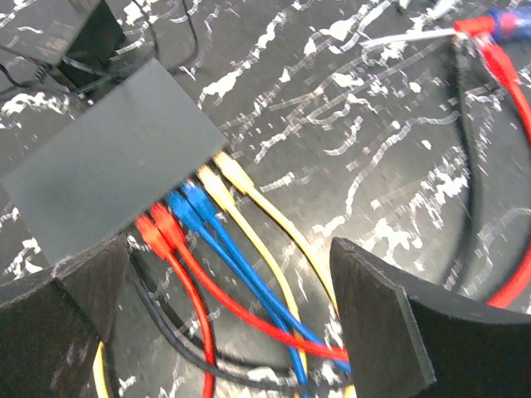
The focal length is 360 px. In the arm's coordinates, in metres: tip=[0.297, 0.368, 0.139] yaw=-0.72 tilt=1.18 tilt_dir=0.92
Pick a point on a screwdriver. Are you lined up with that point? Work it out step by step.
Screwdriver: pixel (519, 26)
Where the gripper would land, going straight down: (256, 273)
Offset right in the picture ≈ 0.202 m
Offset up in the picture ≈ 0.176 m
Picture right, in the arm's axes = (cos(yaw), sin(yaw)) = (cos(-0.72), sin(-0.72)) = (0.752, -0.659)
Picture up, in the arm's axes = (-sin(yaw), cos(yaw)) = (0.659, 0.752)
Move = offset right × picture right + offset up × picture up = 0.202 × (0.752, -0.659) + 0.176 × (0.659, 0.752) = (0.268, -0.001) m
Target = tip + move = (0.297, 0.368) + (0.268, -0.001) = (0.565, 0.367) m
Distance to move = √(0.268² + (-0.001)²) = 0.268 m
Lined up (within 0.02 m)? 0.268 ≥ 0.02, so no
